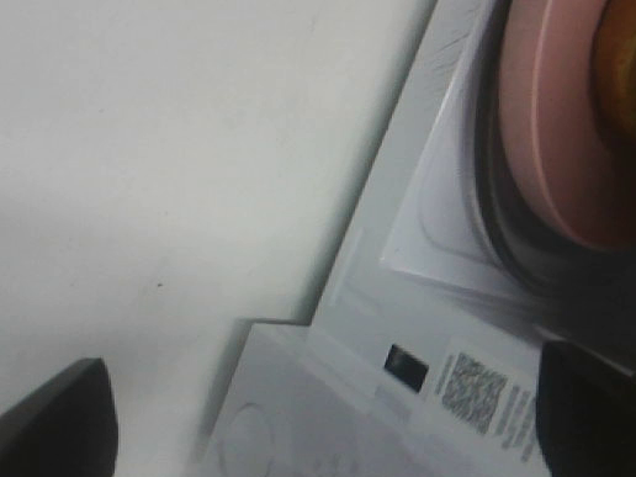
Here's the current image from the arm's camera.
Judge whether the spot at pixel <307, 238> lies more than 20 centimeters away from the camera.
Yes
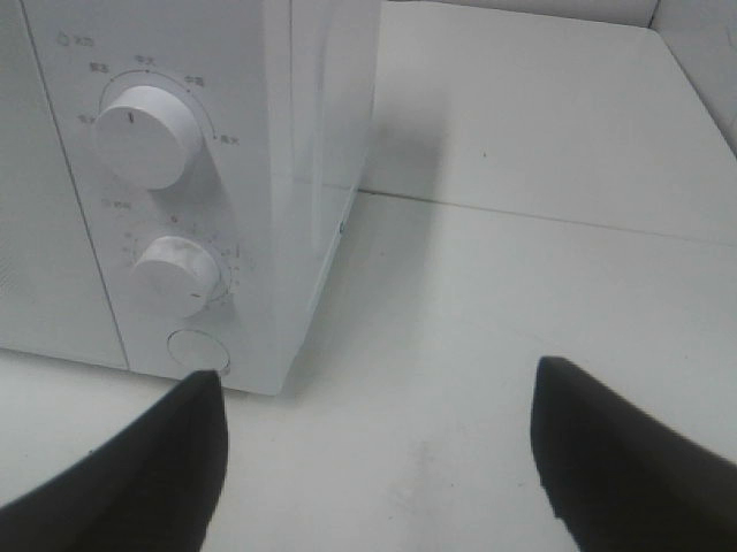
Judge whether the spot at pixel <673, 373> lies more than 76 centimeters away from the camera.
No
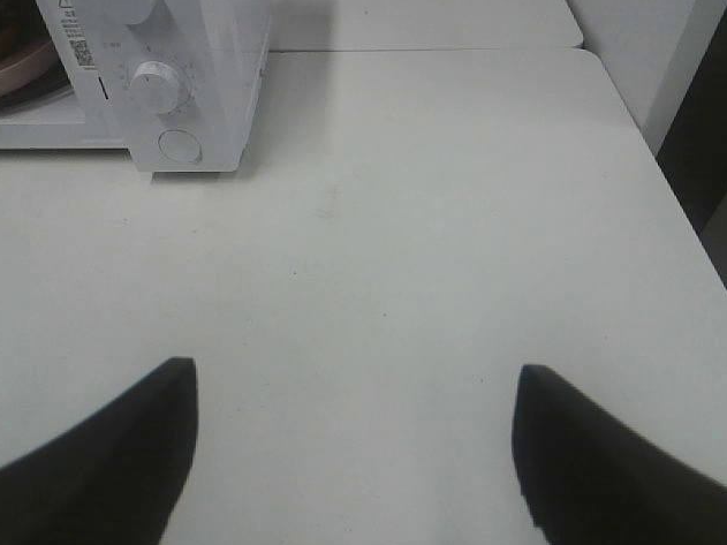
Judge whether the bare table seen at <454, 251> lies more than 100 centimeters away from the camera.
No
